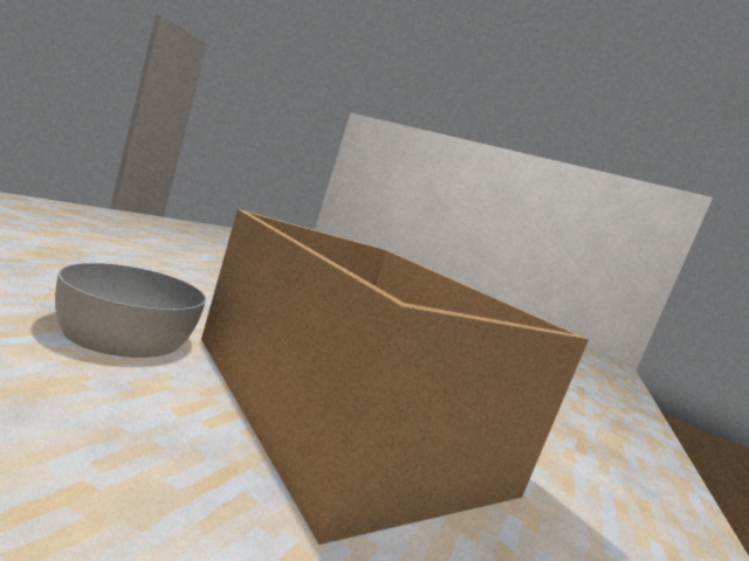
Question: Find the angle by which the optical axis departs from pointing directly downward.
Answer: 82 deg.

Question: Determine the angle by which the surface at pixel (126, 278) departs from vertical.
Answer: 4 deg.

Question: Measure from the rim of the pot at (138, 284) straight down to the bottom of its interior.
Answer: 3.6 cm.

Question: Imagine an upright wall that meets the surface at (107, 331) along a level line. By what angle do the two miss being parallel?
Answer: 12 deg.

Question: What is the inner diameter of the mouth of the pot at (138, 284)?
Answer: 10.7 cm.

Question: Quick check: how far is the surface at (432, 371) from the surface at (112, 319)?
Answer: 23.7 cm.

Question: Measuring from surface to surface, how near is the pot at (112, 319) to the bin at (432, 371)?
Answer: 0.9 cm.

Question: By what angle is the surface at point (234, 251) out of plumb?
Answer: 0 deg.

